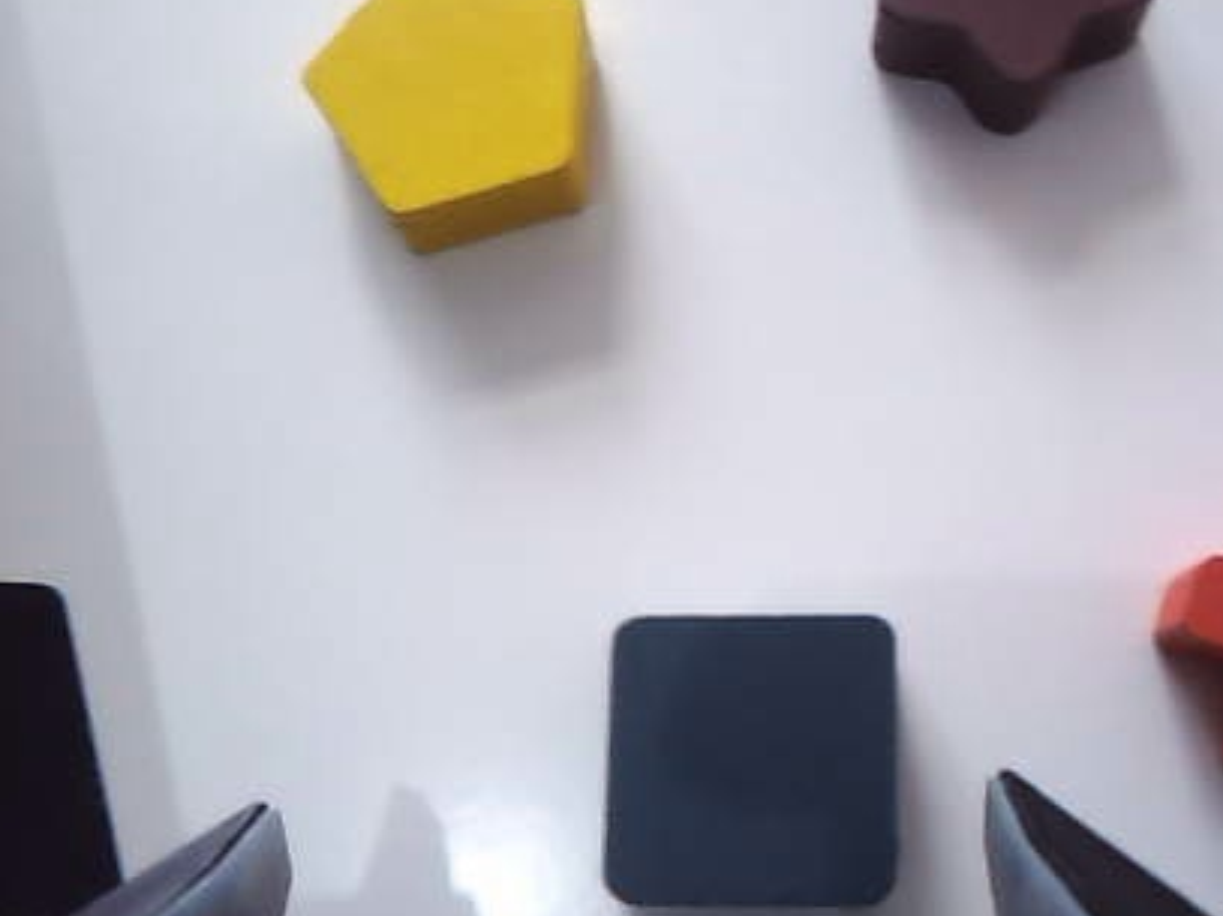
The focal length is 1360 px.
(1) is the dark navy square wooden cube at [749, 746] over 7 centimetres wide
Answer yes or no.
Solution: no
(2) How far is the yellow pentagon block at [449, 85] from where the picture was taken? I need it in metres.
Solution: 0.168 metres
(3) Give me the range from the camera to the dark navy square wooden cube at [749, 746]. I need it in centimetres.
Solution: 15.4 centimetres
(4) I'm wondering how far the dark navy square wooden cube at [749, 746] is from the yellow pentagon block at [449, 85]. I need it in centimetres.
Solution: 8.8 centimetres
